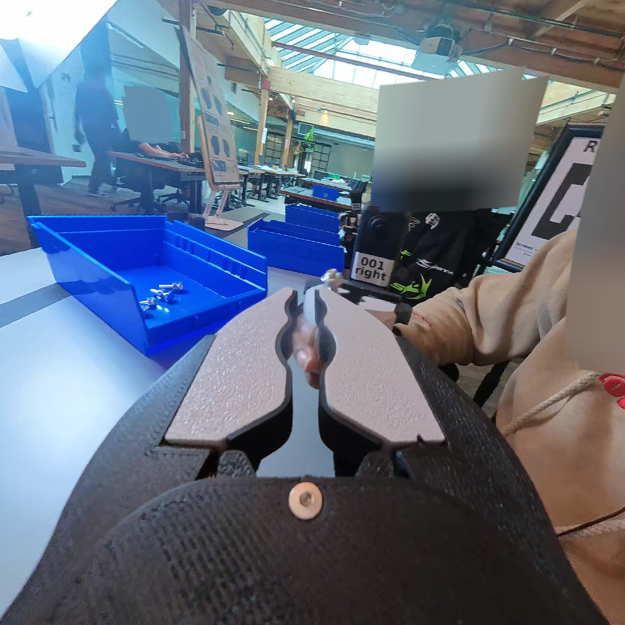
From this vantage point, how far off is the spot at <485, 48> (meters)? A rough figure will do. 4.01 m
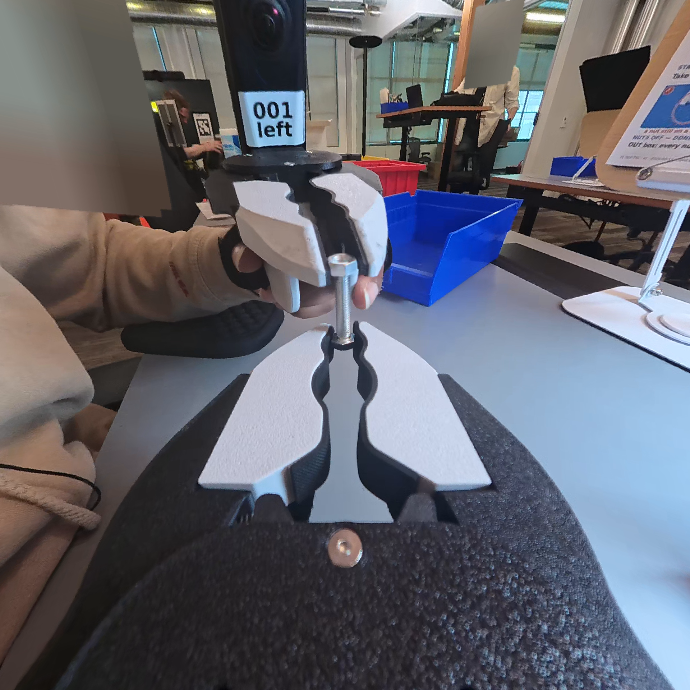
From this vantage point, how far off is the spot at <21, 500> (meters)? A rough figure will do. 0.15 m
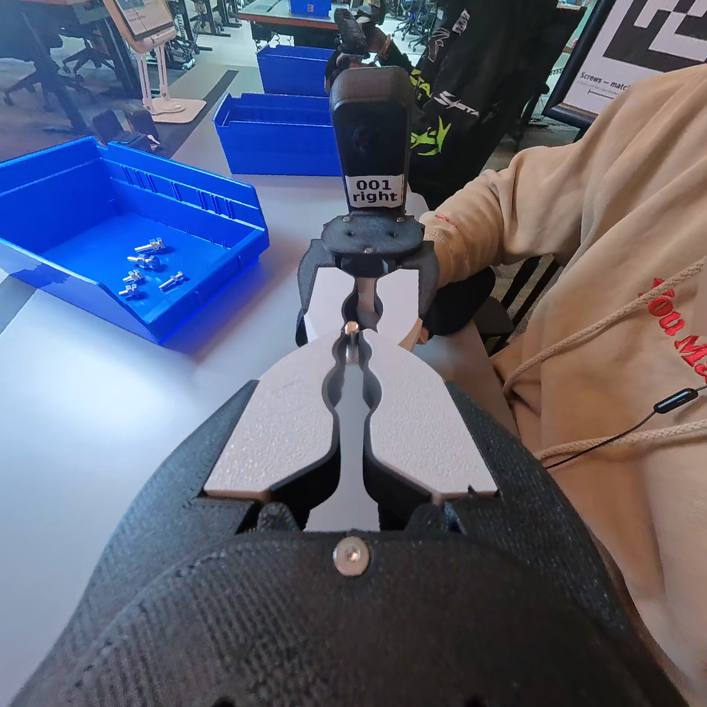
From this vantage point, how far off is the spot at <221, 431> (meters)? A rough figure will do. 0.08 m
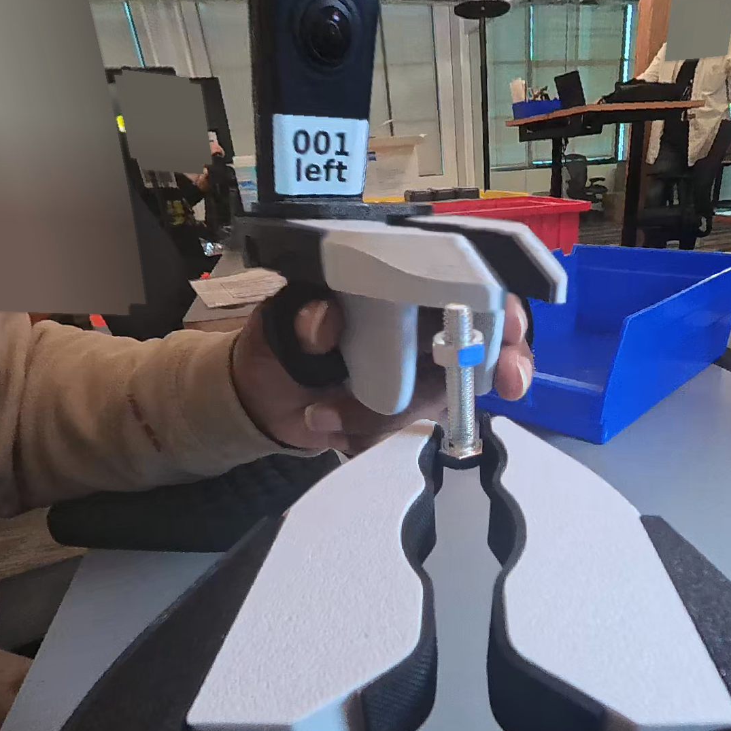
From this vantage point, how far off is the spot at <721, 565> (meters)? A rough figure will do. 0.25 m
